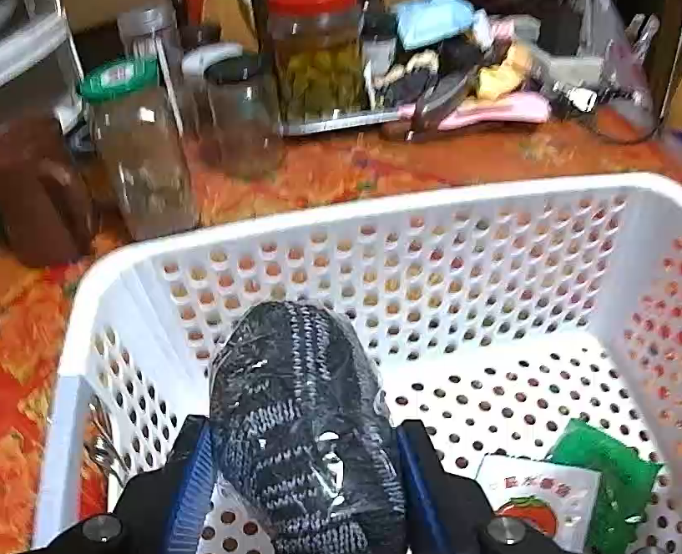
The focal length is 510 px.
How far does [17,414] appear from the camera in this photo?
0.30 m

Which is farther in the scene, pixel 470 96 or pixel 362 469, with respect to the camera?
pixel 470 96

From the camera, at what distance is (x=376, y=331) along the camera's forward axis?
27.5 cm

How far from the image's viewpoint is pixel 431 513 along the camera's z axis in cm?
8.5

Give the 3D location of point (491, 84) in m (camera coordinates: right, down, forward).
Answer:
(0.158, -0.200, 0.494)

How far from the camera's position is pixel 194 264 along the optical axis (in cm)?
22.8

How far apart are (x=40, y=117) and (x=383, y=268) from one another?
34.2 centimetres

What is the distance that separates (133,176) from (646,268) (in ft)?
1.12

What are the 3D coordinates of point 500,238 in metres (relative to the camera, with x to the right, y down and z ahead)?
(0.081, -0.020, 0.252)

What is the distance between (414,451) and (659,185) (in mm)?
228

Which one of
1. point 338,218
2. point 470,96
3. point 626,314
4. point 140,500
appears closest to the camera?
point 140,500

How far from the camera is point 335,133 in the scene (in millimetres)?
514

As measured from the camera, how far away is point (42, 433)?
0.943ft

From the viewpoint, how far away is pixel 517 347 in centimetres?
30.0

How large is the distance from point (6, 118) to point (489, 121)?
0.48 m

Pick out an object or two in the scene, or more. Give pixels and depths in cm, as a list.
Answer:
- white perforated basket [360,206]: 23.6 cm

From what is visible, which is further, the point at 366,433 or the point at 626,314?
the point at 626,314

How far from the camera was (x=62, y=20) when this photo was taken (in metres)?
0.42
